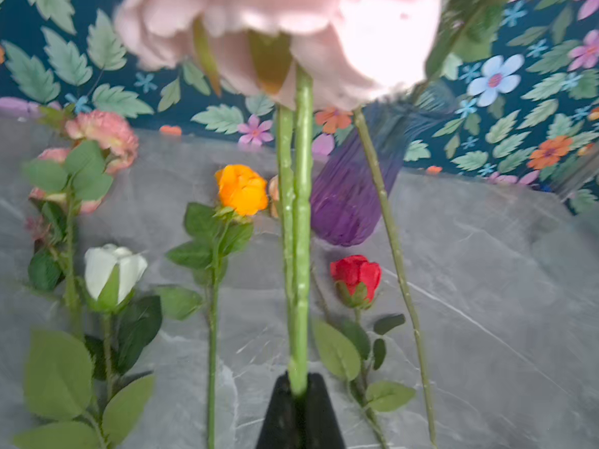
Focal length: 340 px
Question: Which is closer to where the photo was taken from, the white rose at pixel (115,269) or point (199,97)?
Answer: The white rose at pixel (115,269), by the look of it.

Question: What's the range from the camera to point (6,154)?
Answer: I'd say 0.410 meters.

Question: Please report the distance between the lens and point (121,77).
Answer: The depth is 0.462 meters.

